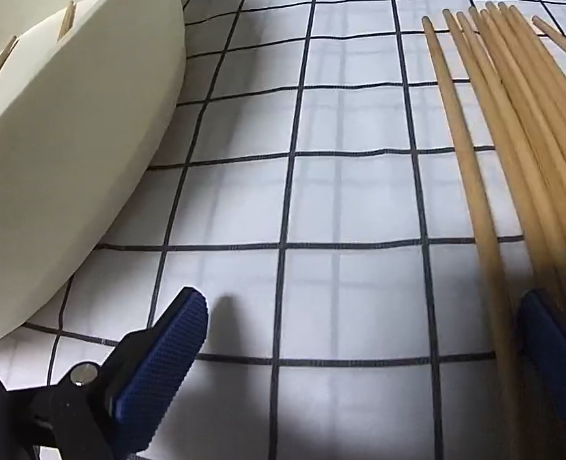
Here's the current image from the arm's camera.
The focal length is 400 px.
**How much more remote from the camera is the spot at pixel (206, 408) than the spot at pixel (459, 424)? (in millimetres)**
Roughly 20 mm

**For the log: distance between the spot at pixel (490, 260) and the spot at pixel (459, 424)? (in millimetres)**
Roughly 53 mm

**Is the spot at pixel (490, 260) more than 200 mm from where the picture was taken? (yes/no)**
No

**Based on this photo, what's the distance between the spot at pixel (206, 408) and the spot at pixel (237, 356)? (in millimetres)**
Roughly 20 mm

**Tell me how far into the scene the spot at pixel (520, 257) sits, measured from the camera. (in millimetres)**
Roughly 114 mm

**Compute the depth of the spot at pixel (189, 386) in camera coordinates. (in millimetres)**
Roughly 121 mm

